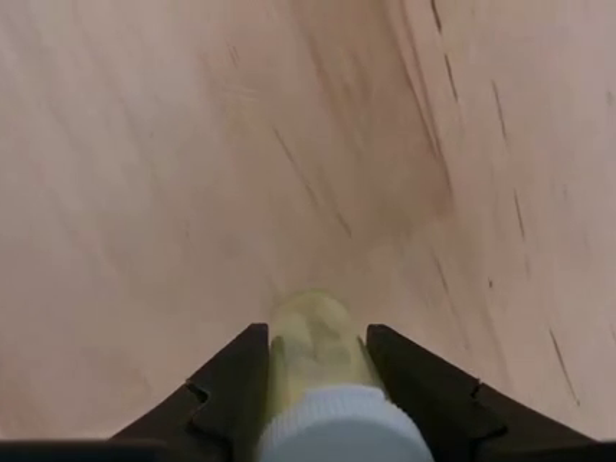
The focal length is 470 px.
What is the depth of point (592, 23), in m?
0.104
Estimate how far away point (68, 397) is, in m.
0.130
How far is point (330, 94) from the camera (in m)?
0.109
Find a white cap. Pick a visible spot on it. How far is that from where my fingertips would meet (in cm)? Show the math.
Where the fingertips would meet: pixel (326, 339), depth: about 10.9 cm
White cap: pixel (344, 458), depth: about 6.0 cm
Forward = object depth - fingertip depth = 6.0 - 10.9 = -4.9 cm
Right of the fingertips: about -0.2 cm
Down from the fingertips: about 0.7 cm
Distance = sqrt(forward^2 + right^2 + down^2) = sqrt((-4.9)^2 + (-0.2)^2 + 0.7^2) = 5.0 cm
